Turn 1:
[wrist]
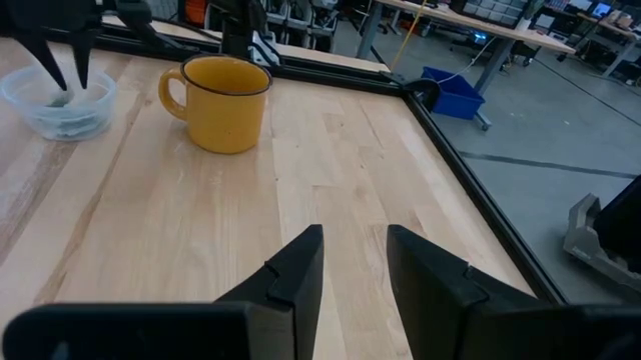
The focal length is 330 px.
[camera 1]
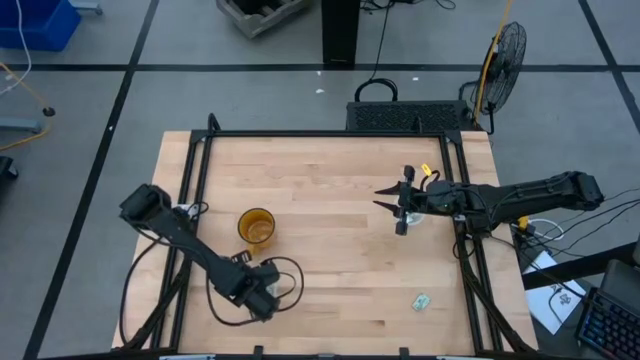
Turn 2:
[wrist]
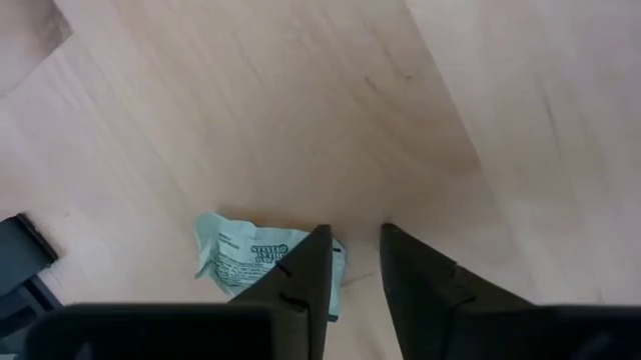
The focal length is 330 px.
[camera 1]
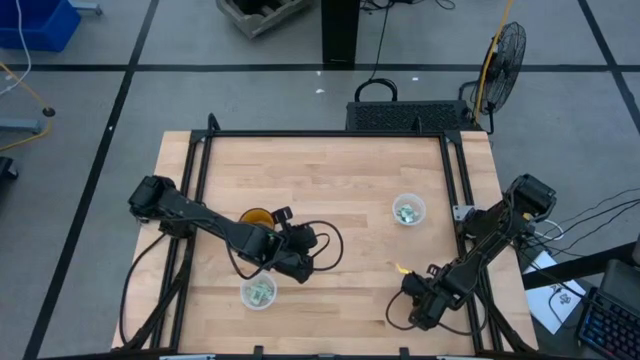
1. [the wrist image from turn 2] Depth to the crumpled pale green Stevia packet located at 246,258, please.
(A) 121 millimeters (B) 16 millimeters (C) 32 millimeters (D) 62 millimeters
(A) 121 millimeters
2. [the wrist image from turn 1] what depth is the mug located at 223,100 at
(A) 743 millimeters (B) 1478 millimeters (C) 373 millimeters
(C) 373 millimeters
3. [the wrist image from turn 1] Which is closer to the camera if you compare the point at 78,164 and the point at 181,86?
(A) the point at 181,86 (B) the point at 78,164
(B) the point at 78,164
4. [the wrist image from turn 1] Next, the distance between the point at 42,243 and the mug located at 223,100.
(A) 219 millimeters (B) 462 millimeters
(A) 219 millimeters
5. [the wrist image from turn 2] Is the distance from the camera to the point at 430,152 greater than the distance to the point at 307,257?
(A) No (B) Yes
(B) Yes
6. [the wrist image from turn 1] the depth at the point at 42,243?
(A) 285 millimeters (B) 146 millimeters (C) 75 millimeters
(A) 285 millimeters
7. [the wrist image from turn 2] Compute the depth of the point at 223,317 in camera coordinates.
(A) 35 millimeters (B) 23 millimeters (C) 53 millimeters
(A) 35 millimeters
